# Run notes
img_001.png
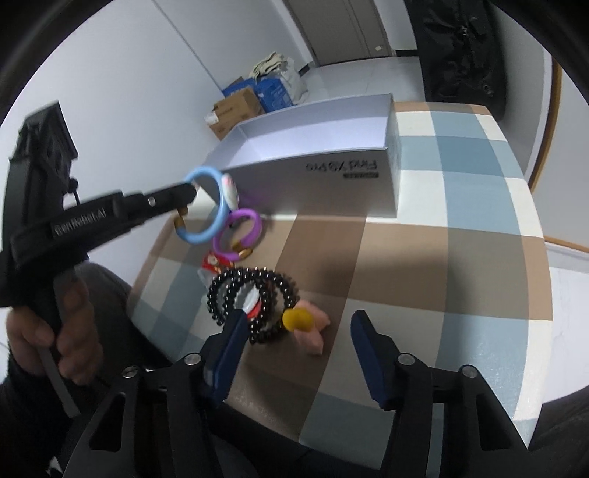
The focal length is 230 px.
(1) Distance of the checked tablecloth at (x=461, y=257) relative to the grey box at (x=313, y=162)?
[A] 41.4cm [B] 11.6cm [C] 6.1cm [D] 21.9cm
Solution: [B]
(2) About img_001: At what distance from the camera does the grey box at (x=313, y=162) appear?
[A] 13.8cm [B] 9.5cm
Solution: [A]
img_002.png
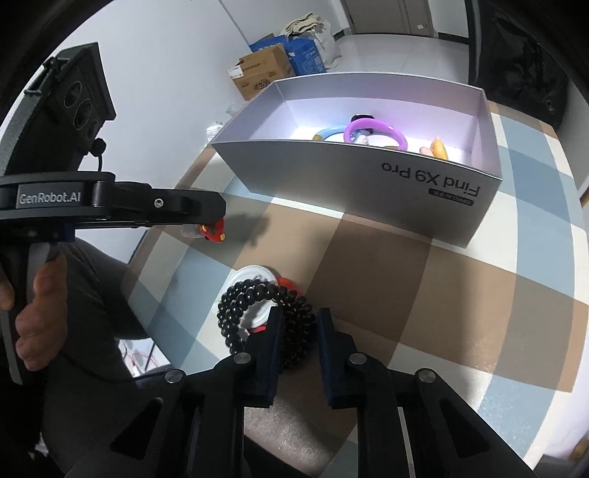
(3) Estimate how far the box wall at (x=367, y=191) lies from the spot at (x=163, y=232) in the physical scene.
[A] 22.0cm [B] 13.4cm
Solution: [A]
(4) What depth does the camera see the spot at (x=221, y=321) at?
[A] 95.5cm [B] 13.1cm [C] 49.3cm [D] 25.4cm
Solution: [B]
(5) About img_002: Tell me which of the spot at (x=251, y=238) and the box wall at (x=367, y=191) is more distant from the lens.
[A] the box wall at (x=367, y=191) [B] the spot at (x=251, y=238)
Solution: [B]
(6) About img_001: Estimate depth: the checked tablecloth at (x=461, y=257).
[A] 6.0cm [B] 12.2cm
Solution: [B]
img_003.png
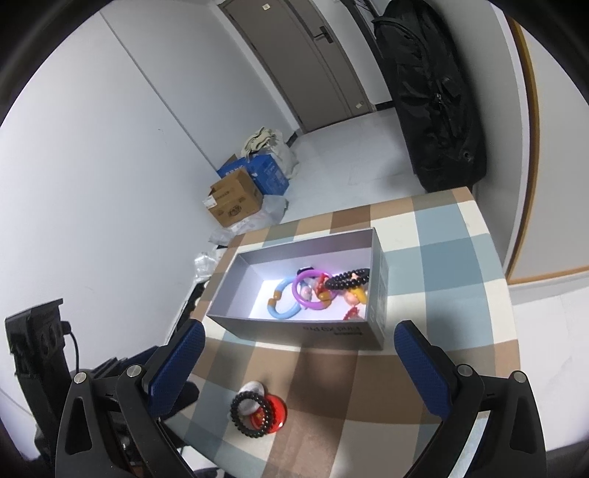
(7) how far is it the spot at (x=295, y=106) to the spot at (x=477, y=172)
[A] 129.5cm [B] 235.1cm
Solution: [B]
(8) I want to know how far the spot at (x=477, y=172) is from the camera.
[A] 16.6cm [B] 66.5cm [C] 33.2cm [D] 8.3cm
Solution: [C]
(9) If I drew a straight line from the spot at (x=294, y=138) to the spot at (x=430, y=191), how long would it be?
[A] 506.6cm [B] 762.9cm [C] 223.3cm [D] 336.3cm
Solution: [C]
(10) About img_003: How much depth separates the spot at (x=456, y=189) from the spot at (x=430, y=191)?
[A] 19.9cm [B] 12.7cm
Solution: [A]
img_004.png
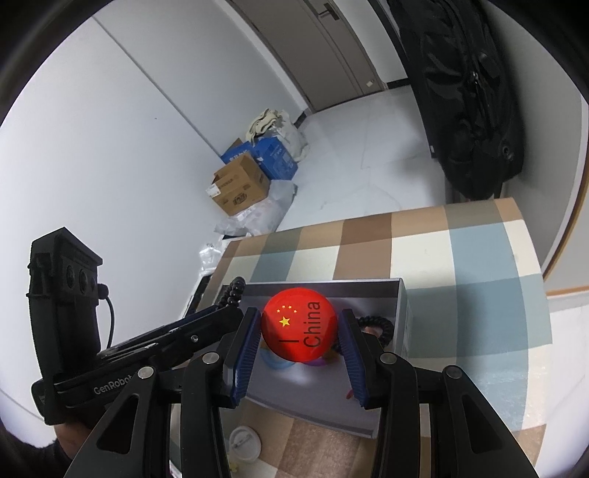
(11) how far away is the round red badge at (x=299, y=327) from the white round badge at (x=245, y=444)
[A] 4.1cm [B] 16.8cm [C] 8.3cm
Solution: [B]
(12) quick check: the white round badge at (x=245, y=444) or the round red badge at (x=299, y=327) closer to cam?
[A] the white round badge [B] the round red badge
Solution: [B]
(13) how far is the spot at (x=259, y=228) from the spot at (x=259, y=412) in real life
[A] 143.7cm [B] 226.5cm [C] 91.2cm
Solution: [C]
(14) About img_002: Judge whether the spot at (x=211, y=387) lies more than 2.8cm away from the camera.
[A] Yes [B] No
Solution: [A]
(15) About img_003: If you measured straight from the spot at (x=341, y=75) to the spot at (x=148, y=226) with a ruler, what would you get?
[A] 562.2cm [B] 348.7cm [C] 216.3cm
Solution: [C]
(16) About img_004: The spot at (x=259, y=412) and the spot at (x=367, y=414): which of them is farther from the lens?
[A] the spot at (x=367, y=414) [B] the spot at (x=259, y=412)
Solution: [B]
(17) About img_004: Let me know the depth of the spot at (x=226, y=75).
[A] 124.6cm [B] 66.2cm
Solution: [A]
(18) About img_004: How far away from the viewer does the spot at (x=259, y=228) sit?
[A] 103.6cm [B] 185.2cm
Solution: [A]
